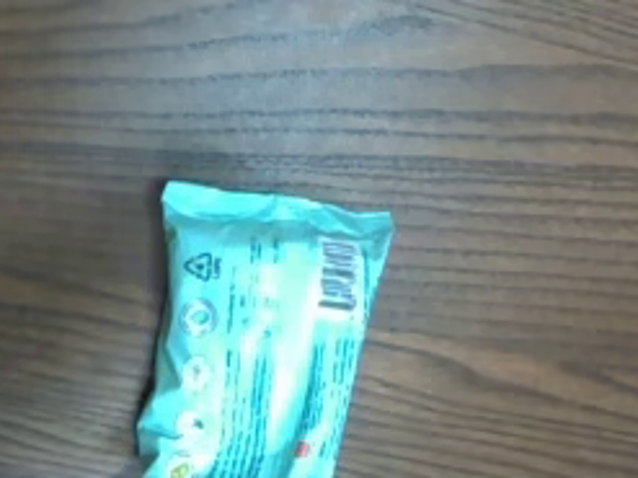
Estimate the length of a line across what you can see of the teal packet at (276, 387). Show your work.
Actual size ≈ 6.7 cm
Opposite edges: (156, 368), (350, 399)
Size in the image = √((350 − 156)² + (399 − 368)²) = 196 px
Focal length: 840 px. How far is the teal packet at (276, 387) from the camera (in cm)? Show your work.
Depth = focal length × actual size ÷ size in the image = 840 × 6.7 ÷ 196 = 28.7 cm
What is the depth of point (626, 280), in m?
0.337
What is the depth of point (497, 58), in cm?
32.3
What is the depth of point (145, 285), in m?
0.301
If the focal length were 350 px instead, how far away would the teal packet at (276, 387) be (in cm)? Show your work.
Depth = focal length × actual size ÷ size in the image = 350 × 6.7 ÷ 196 = 12.0 cm
